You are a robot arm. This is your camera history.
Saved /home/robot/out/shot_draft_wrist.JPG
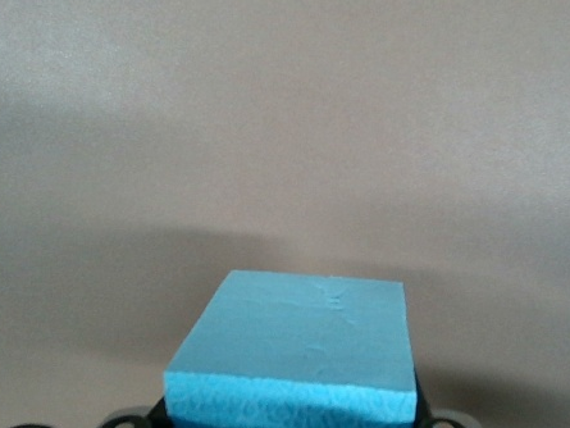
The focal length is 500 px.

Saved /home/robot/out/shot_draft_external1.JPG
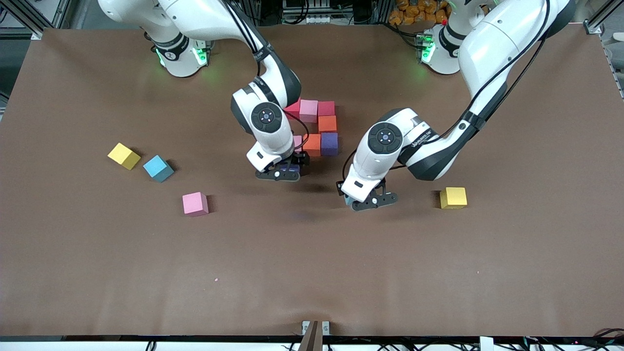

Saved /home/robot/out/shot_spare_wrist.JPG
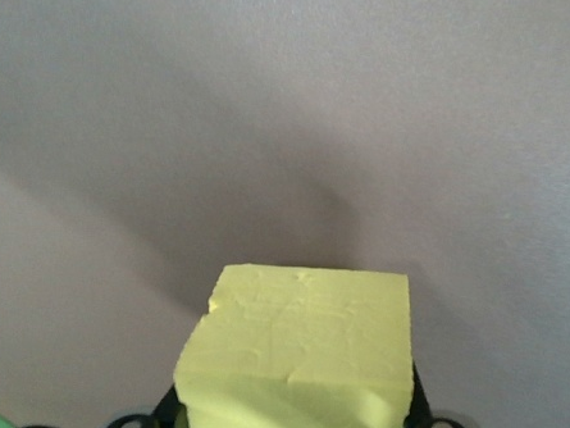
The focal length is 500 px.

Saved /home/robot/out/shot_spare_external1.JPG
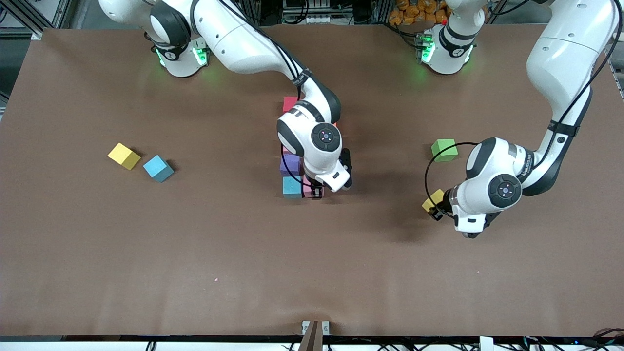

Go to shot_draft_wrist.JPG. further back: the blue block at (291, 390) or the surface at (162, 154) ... the surface at (162, 154)
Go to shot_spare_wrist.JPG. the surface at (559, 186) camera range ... 18.4cm
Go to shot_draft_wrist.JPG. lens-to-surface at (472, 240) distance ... 26.0cm
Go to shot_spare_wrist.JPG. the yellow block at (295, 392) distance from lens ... 12.2cm
